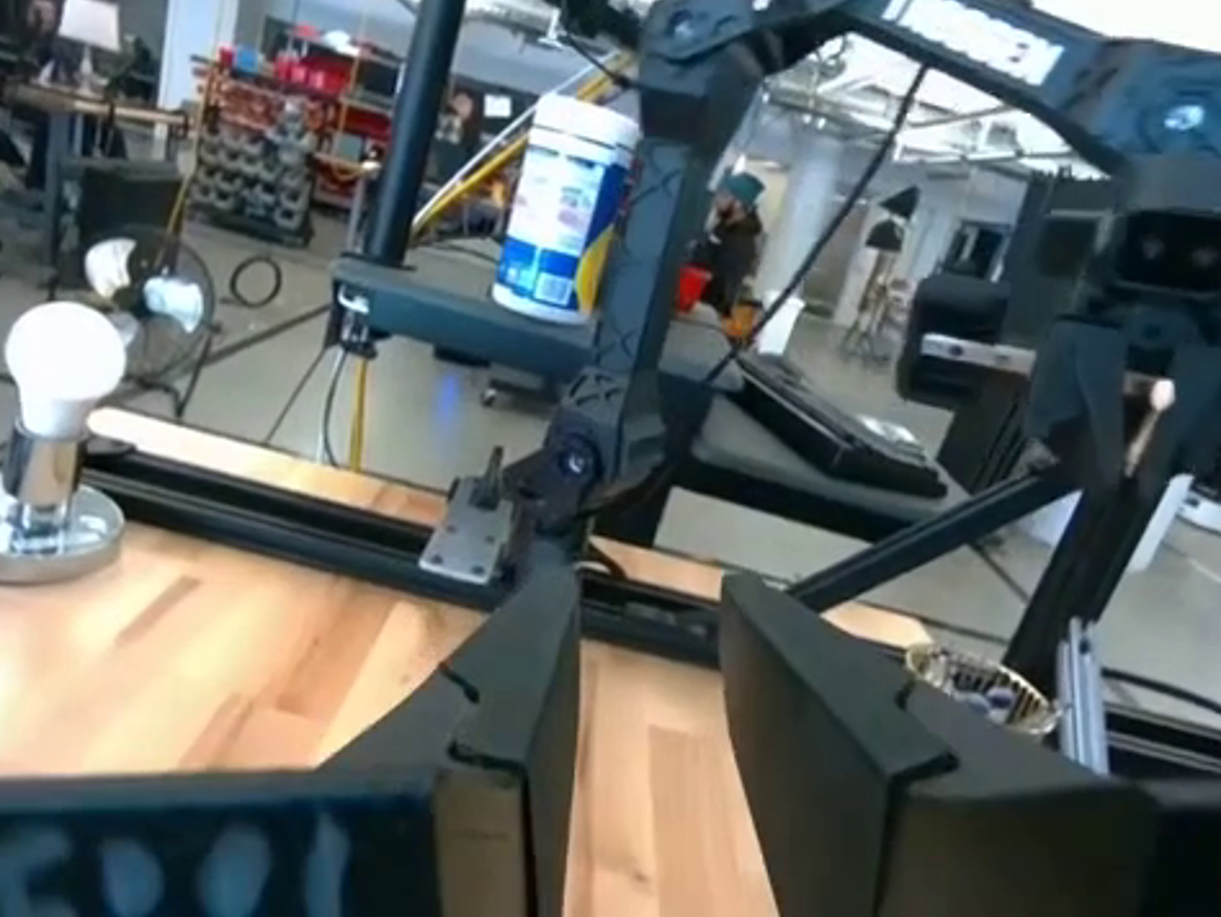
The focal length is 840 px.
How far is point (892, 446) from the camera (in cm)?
96.8
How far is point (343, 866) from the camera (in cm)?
3.7
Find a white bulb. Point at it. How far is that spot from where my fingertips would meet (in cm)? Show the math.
Where the fingertips would meet: pixel (661, 606), depth ≈ 11.0 cm
White bulb: pixel (65, 346), depth ≈ 45.7 cm
Forward = object depth - fingertip depth = 45.7 - 11.0 = 34.7 cm
Right of the fingertips ≈ -29.6 cm
Down from the fingertips ≈ -8.2 cm
Distance = √(forward² + right² + down²) = √(34.7² + (-29.6)² + (-8.2)²) = 46.3 cm
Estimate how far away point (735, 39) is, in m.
0.464
